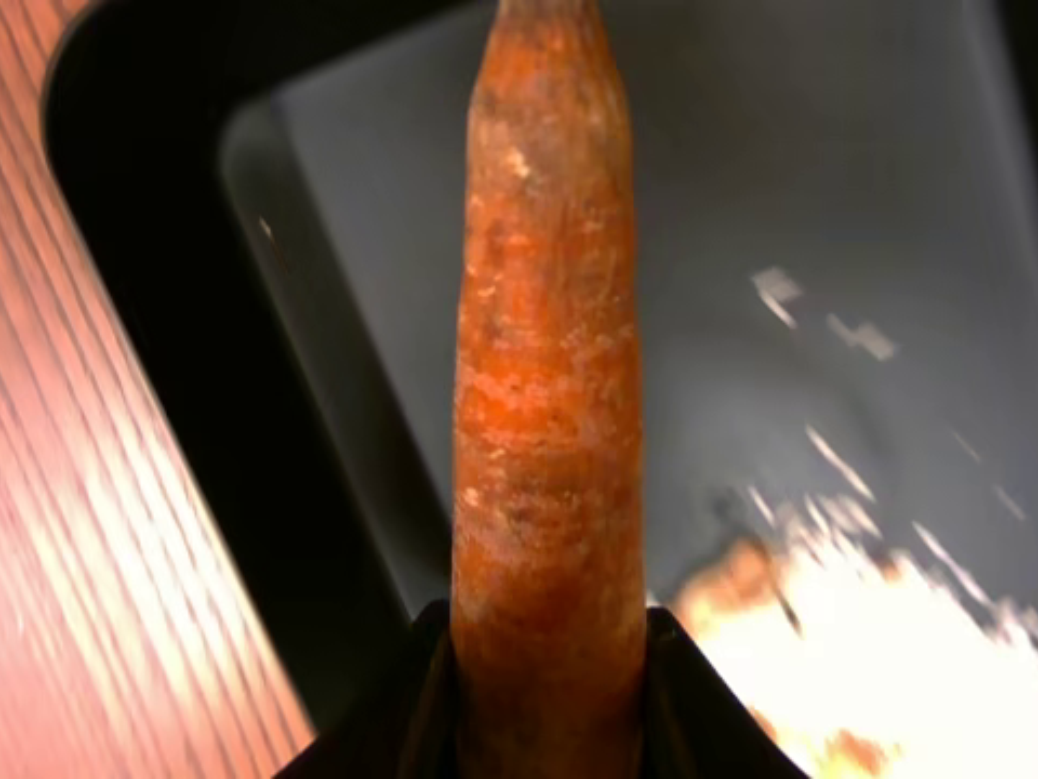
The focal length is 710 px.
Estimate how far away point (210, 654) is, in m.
0.183
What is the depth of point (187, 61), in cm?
13.9
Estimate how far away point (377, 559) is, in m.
0.171
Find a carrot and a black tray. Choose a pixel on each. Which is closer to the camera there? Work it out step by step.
Carrot: pixel (550, 392), depth ≈ 7.3 cm
Black tray: pixel (161, 65), depth ≈ 13.5 cm
Compare the depths: 7.3 < 13.5
Closer to the camera: carrot
